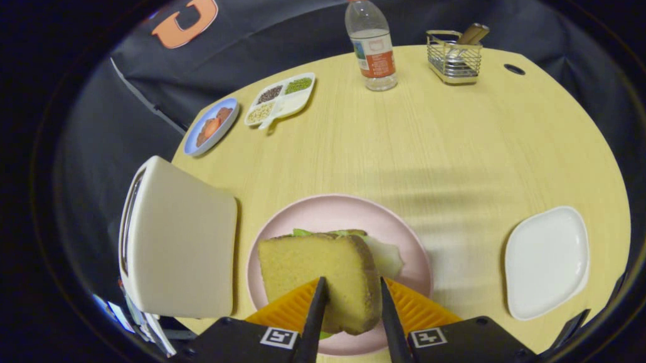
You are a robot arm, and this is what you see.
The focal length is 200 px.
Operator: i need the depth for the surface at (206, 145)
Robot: I'd estimate 41.6 centimetres.
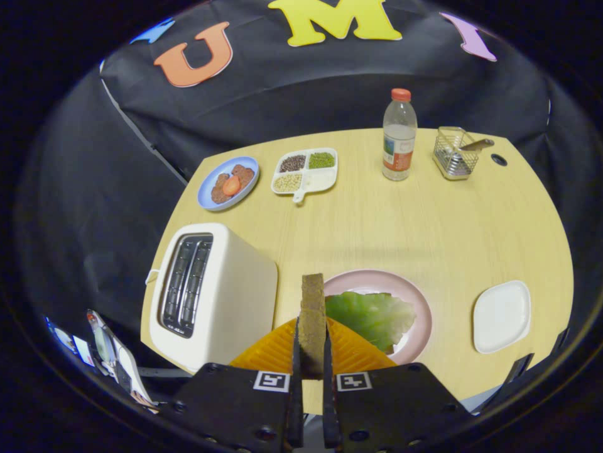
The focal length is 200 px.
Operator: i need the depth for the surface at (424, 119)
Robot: I'd estimate 54.2 centimetres.
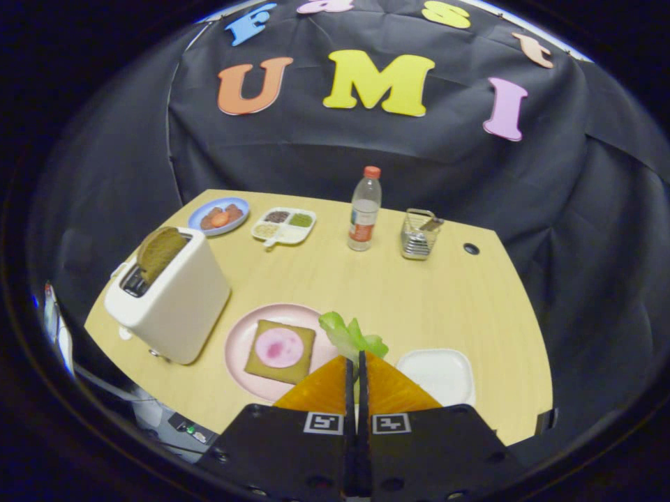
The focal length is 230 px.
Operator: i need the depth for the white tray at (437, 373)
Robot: I'd estimate 28.6 centimetres.
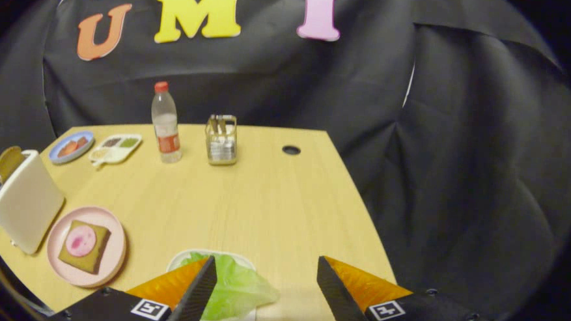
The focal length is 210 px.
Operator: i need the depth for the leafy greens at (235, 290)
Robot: I'd estimate 22.2 centimetres.
